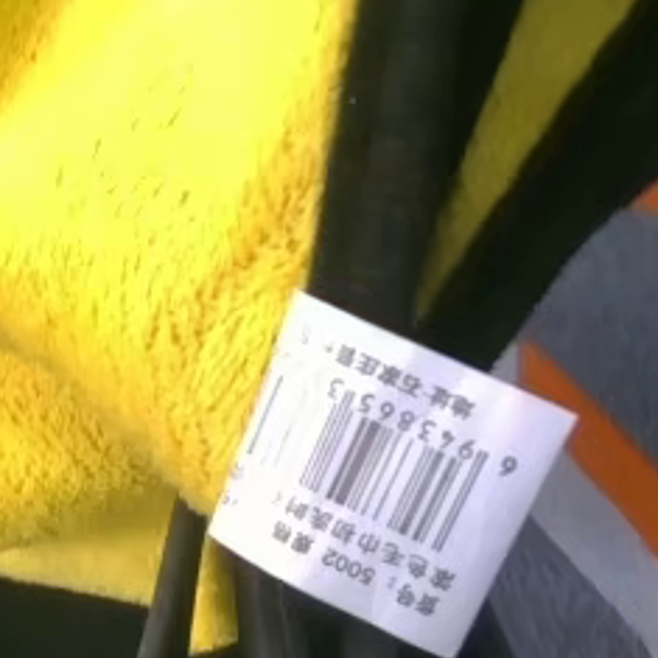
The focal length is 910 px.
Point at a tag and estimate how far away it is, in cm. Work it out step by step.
Position in the image: (404, 471)
Edges: (253, 419), (515, 540)
Span in the image = sqrt((515 - 253)^2 + (540 - 419)^2) = 289 px
Actual span ≈ 2.5 cm
Distance from the camera = focal length * actual span / span in the image = 910 * 2.5 / 289 = 7.9 cm
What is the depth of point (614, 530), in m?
0.21
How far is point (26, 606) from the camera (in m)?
0.35
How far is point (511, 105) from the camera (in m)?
0.08
